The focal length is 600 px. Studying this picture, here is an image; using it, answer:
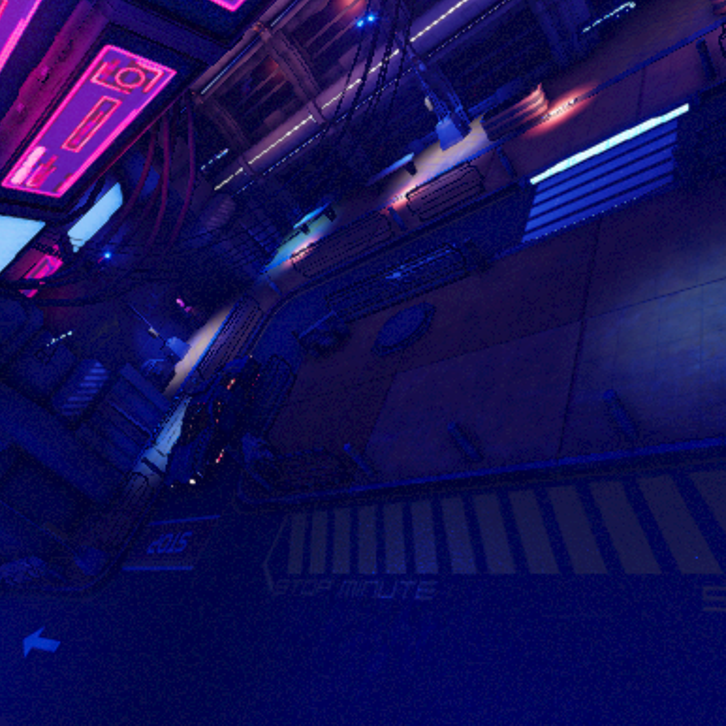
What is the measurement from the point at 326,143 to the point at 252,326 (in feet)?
33.5

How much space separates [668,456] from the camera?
33.2ft

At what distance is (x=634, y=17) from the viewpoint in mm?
24972

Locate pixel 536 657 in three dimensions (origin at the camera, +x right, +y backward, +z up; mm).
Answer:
(2550, -8797, -4411)

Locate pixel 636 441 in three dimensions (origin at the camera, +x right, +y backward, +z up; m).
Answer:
(4.49, -10.55, -1.39)

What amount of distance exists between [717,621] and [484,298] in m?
10.3

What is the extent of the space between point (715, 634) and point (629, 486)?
109 inches

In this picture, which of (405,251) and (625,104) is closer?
(625,104)

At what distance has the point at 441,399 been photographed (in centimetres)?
1463

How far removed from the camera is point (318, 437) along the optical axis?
657 inches

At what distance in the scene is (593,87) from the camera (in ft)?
74.3

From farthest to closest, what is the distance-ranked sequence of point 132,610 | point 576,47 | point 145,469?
point 576,47, point 145,469, point 132,610

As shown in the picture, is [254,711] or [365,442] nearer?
[254,711]

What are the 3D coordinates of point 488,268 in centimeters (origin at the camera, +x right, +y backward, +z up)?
(337, -1788, 251)

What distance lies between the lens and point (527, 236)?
722 inches

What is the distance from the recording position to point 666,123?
59.9 feet

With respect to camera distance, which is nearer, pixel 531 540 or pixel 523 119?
pixel 531 540

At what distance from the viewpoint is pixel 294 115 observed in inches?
1167

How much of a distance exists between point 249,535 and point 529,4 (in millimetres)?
21844

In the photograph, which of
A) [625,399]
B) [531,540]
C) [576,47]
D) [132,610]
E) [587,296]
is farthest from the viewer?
[576,47]

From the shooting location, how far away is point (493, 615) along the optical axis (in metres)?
9.71

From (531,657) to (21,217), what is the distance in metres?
11.4

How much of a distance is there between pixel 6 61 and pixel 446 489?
10172 millimetres
